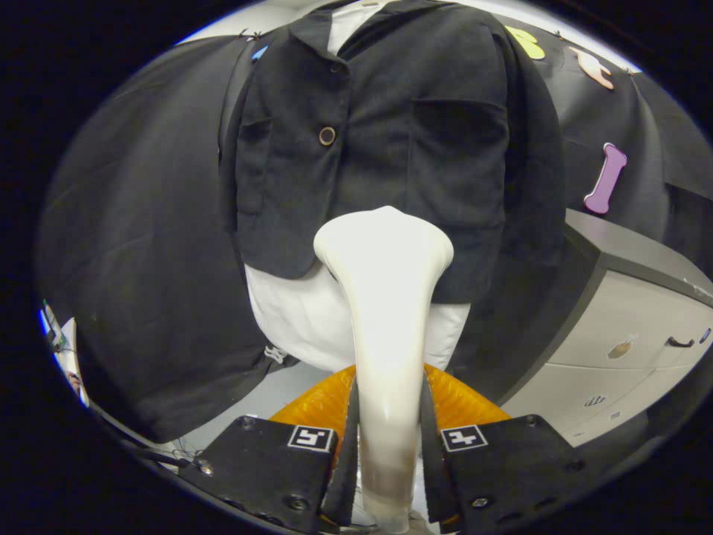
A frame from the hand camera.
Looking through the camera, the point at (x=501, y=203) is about 186mm away.
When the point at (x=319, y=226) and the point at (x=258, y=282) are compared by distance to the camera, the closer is the point at (x=319, y=226).
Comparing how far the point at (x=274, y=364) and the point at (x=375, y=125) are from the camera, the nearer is the point at (x=375, y=125).
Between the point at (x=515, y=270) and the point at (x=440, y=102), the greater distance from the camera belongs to the point at (x=515, y=270).
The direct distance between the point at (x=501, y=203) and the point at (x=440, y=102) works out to 130mm.
